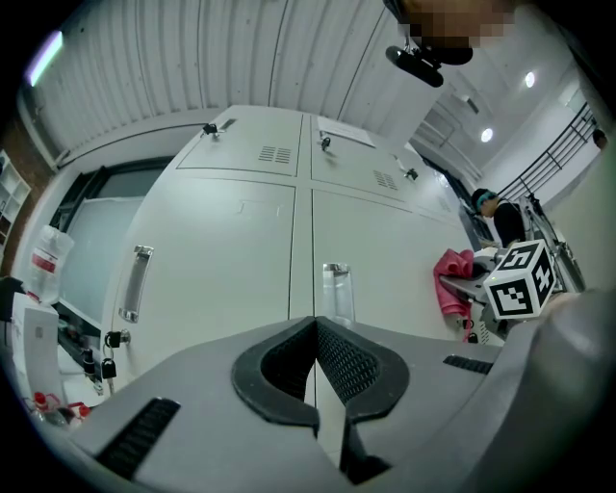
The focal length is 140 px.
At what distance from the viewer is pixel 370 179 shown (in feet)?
1.095

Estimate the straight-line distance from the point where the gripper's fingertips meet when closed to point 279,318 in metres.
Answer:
0.077

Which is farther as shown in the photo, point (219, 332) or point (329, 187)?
point (329, 187)

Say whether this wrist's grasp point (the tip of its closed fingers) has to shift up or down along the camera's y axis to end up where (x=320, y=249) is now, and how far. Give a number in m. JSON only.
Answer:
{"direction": "up", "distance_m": 0.047}

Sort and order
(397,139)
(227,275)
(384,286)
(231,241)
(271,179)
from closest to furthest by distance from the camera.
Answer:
(227,275) < (231,241) < (384,286) < (271,179) < (397,139)

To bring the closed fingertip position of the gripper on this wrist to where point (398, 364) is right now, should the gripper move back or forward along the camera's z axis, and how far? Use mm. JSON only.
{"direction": "back", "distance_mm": 61}

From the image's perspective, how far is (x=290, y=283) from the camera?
182mm

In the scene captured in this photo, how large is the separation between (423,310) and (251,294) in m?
0.283

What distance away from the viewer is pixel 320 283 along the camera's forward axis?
191 millimetres

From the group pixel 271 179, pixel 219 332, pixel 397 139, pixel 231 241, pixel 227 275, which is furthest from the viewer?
pixel 397 139

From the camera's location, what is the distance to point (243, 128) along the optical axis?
32.3 centimetres

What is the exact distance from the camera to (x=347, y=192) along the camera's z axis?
288 millimetres

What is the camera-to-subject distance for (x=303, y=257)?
20.2 centimetres

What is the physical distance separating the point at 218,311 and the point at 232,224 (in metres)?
0.120

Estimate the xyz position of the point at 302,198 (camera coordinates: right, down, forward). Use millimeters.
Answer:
(-16, -83, 250)

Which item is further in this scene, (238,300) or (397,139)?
(397,139)

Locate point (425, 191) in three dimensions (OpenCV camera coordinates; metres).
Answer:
(0.395, -0.188, 0.410)

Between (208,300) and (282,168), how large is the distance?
0.268m

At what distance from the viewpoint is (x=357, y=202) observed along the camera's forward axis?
281mm

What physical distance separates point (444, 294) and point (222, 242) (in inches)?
15.34

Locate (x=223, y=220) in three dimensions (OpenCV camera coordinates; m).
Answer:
(-0.132, -0.038, 0.197)

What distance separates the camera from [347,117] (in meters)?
1.198

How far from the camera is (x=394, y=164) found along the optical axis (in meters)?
0.426

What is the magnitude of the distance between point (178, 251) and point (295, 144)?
34.5 centimetres

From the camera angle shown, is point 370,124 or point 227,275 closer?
point 227,275

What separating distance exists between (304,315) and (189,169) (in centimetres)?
34.3

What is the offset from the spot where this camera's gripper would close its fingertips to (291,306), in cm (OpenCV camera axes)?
(-3.3, 2.2, 6.0)
